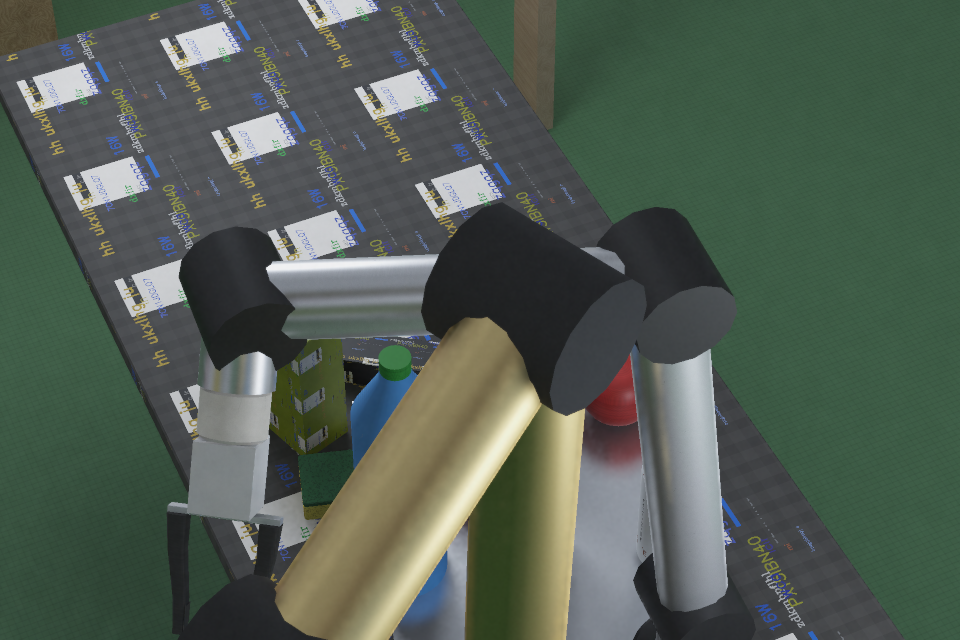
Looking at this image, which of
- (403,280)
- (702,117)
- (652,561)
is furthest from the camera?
(702,117)

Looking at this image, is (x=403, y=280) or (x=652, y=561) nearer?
(x=403, y=280)

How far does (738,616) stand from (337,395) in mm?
515

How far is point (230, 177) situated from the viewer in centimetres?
278.2

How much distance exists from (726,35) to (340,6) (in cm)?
132.3

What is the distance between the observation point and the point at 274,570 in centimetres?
239.7

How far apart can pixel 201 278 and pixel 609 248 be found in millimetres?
332

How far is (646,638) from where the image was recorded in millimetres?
2296

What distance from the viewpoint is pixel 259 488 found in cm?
197.4

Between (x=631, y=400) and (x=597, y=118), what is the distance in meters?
1.603

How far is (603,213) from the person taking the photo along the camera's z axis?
2740 mm

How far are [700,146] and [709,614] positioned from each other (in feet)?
6.209

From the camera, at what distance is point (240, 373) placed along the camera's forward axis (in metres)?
1.926

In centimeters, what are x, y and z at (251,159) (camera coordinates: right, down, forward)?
(-26.8, -18.9, 280.3)

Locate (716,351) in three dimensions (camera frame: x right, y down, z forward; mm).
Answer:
(363, 48, 3661)

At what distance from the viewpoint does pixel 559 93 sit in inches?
159.88

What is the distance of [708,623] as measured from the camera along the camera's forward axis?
2171mm

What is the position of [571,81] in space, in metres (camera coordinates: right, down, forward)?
(0.157, -0.408, 4.082)

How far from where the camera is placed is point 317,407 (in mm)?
2451

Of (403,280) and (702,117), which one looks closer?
(403,280)

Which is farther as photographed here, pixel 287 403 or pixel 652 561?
pixel 287 403

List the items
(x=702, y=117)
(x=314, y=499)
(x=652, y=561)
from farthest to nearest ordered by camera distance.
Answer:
(x=702, y=117) > (x=314, y=499) > (x=652, y=561)

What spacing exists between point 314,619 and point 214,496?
426 mm
